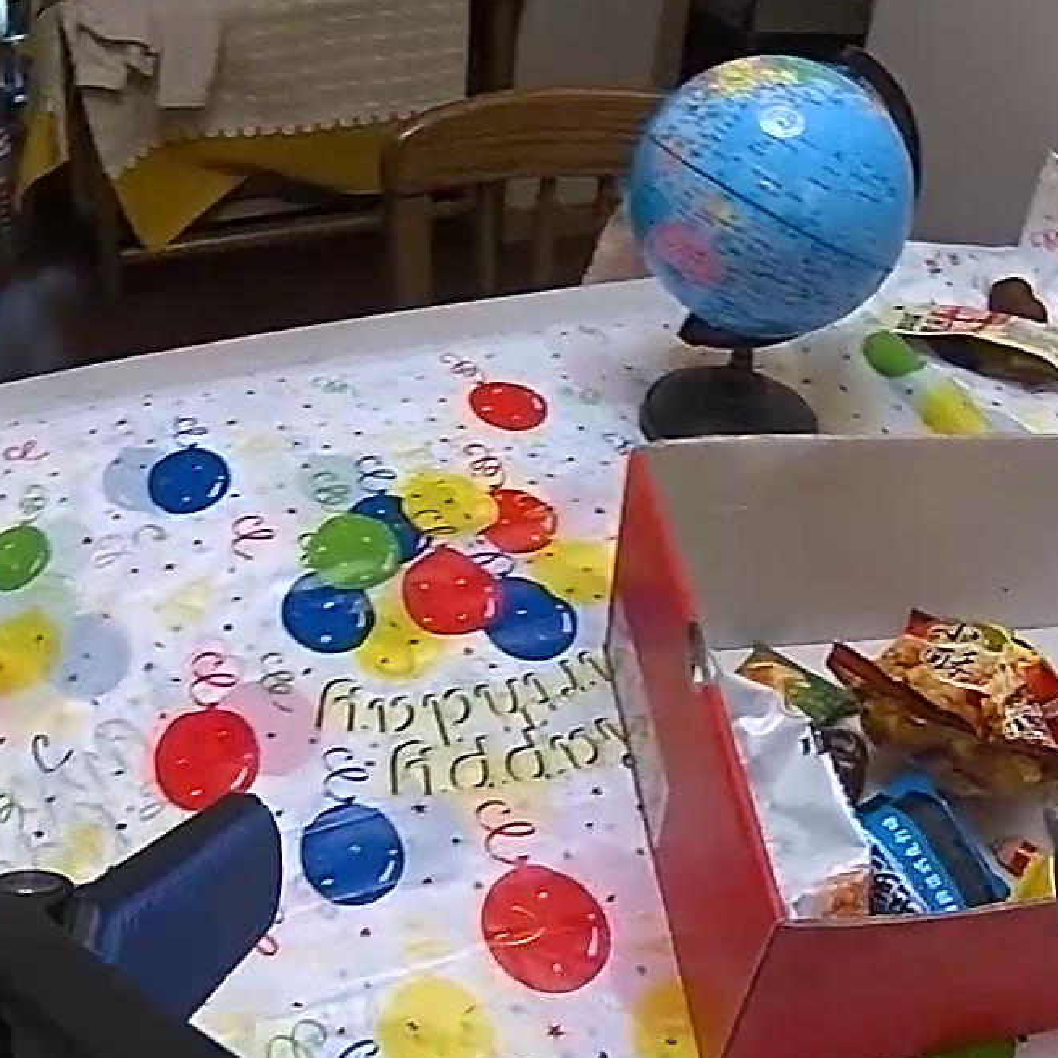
1. Please check if the blue globe at (766, 179)'s width goes beyond 55 mm. True or false?
True.
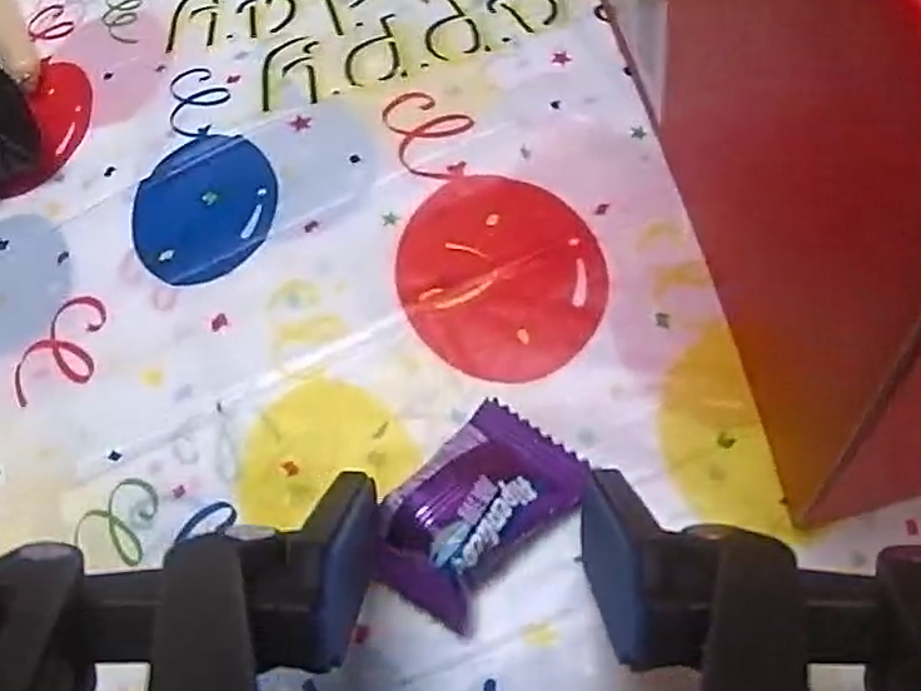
2. Please check if the purple candy at (498, 482)'s width goes beyond 10 mm. True or false?
True.
